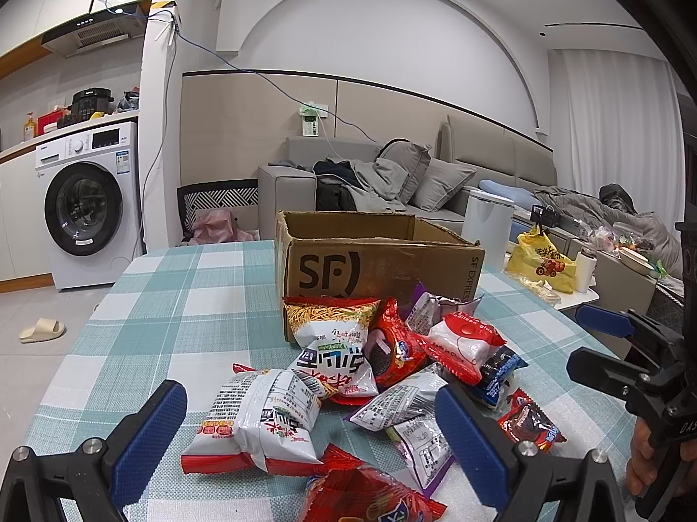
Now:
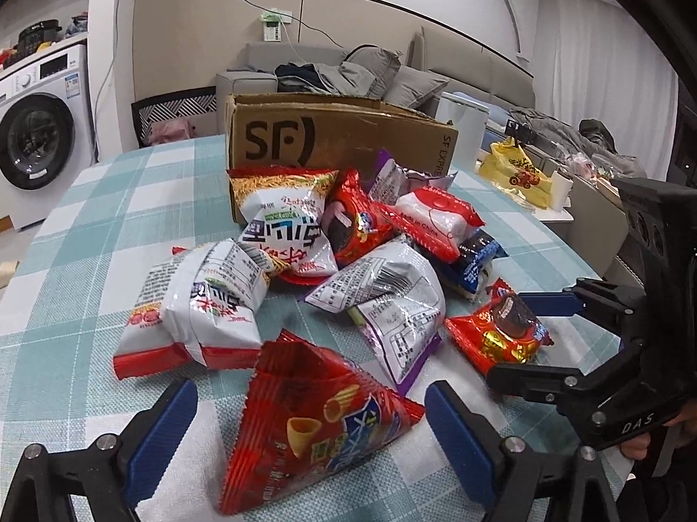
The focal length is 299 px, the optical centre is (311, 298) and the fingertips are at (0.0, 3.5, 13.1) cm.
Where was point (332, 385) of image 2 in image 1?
[374, 495]
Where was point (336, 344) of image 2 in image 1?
[374, 455]
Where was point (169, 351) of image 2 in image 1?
[235, 457]
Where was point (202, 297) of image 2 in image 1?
[271, 421]
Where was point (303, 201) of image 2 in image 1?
[350, 333]
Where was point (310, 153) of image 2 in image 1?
[355, 284]
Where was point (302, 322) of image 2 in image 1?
[346, 436]
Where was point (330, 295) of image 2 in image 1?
[372, 417]
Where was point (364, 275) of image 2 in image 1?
[400, 402]
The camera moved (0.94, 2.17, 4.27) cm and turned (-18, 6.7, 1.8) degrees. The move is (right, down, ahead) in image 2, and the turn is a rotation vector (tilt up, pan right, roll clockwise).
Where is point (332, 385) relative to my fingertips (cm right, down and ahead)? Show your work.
Same point in image 1: (374, 495)
Lens distortion: too large to triangulate
Depth by eye ~ 10.2 cm
Right of the camera ~ 0.8 cm
Down from the camera ~ 3.1 cm
Offset = (right, down, depth) - fingertips = (0.8, 3.1, 10.2) - (0.0, 3.5, 13.1) = (0.8, -0.4, -2.9) cm
Between the fingers? maybe
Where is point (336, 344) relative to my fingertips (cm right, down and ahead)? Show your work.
Same point in image 1: (374, 455)
Lens distortion: too large to triangulate
Depth by eye ~ 19.9 cm
Right of the camera = (x - centre x) * depth / focal length = (336 - 311) * 19.9 / 299 = 1.7 cm
Down from the camera = (y - centre y) * depth / focal length = (344 - 298) * 19.9 / 299 = 3.1 cm
Offset = (right, down, depth) - fingertips = (1.7, 3.1, 19.9) - (0.0, 3.5, 13.1) = (1.7, -0.4, 6.8) cm
Between the fingers? no
